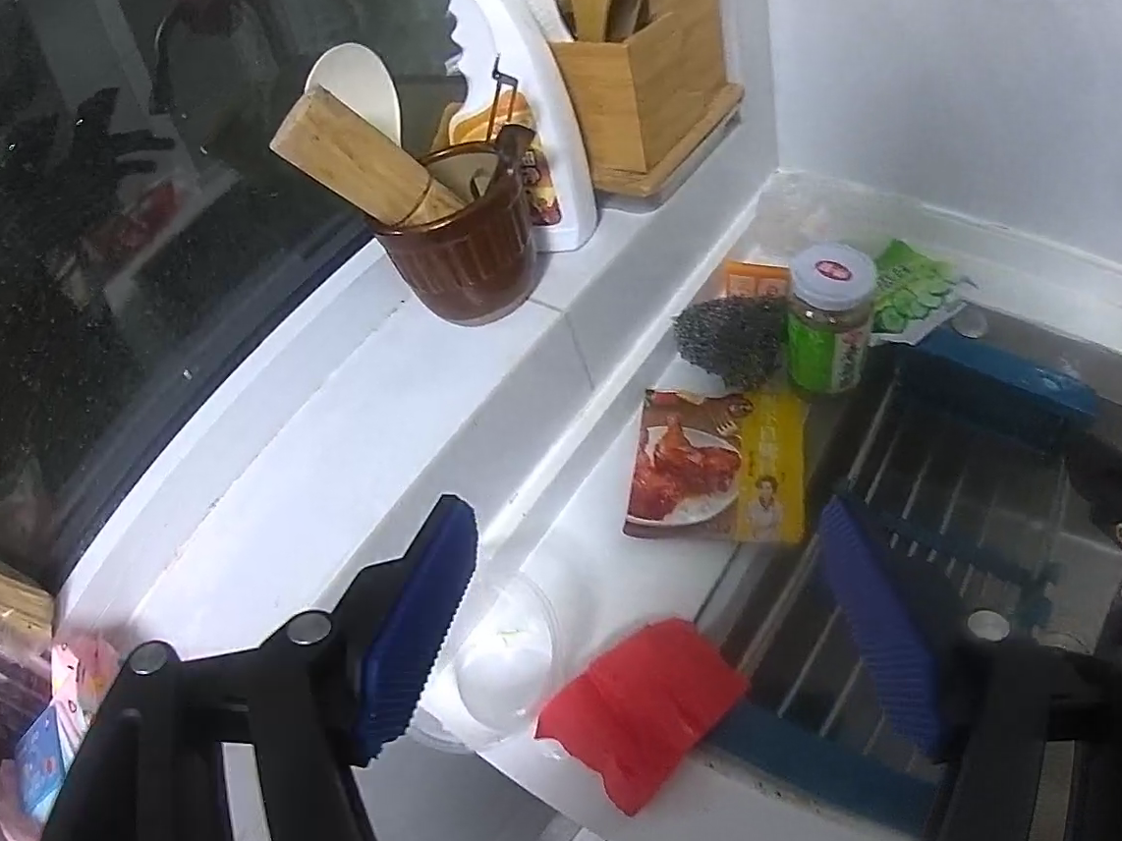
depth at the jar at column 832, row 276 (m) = 0.385
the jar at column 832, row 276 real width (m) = 0.058
